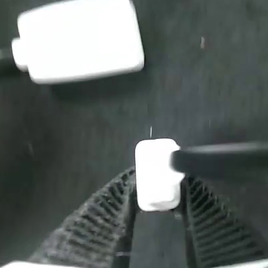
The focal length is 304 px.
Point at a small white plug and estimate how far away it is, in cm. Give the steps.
Pixel: (157, 169)
Edge pixels: (158, 139), (161, 211)
Apparent span = sqrt((161 - 158)**2 + (211 - 139)**2) = 72 px
Physical span ~ 2.8 cm
Distance = focal length * physical span / apparent span = 304 * 2.8 / 72 = 11.8 cm
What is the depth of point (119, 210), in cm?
10.2
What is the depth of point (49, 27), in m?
0.125
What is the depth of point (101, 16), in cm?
12.4
